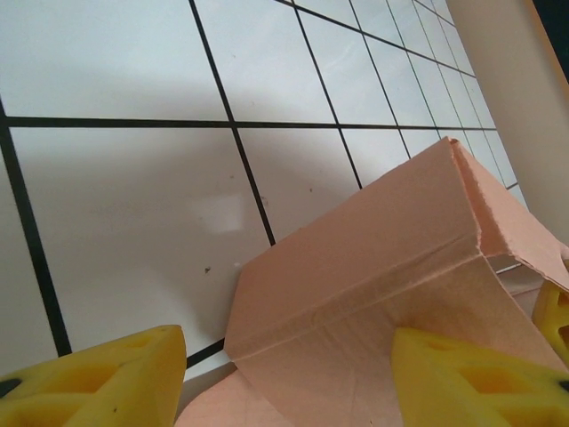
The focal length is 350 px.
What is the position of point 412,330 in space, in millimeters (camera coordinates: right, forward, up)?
(32, 87, -29)

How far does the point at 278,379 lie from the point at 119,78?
139mm

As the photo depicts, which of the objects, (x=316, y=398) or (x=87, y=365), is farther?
(x=316, y=398)

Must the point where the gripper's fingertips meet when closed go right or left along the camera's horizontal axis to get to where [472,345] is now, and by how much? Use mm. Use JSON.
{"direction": "right", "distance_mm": 41}

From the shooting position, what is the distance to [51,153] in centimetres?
12.4

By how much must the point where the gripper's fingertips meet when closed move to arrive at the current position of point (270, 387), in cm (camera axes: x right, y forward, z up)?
(-0.6, 4.2, -3.2)

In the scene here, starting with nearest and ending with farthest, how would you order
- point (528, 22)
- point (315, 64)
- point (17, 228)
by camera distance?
point (17, 228), point (315, 64), point (528, 22)

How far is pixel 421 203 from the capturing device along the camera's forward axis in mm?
95

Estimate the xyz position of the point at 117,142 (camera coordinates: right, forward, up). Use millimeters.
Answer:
(-67, 142, 29)

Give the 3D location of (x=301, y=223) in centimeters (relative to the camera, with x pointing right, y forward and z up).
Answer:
(1.1, 20.2, -0.5)

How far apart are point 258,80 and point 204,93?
4.6 centimetres

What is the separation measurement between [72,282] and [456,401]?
11.6 cm

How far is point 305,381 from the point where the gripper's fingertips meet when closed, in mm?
39

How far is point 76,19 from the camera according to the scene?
0.145 metres

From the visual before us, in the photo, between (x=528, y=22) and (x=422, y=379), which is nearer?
(x=422, y=379)

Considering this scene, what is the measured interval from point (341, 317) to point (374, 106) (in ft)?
0.833

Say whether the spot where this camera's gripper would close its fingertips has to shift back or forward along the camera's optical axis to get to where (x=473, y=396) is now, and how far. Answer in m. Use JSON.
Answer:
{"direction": "back", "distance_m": 0.034}

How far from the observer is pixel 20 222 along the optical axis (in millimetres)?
112

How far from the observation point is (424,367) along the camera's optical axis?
74mm

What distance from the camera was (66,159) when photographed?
0.127 metres

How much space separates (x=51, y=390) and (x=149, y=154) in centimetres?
10.5

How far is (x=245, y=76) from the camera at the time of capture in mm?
206

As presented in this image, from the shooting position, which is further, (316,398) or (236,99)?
(236,99)

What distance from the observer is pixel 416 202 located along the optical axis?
9.8 centimetres

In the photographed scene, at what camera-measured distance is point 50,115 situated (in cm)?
12.7

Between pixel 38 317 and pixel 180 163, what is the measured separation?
80 millimetres

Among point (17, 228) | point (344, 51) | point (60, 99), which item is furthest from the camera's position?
point (344, 51)
